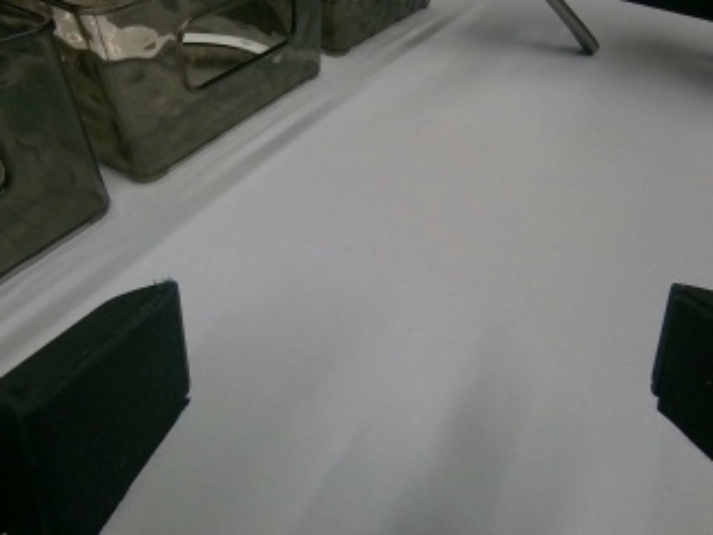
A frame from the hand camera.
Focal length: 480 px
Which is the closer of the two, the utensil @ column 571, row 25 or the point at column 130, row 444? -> the point at column 130, row 444
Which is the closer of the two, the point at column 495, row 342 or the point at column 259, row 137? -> the point at column 495, row 342
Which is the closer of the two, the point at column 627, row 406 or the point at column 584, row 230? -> the point at column 627, row 406
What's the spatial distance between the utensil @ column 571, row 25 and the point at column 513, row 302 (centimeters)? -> 28.1 cm
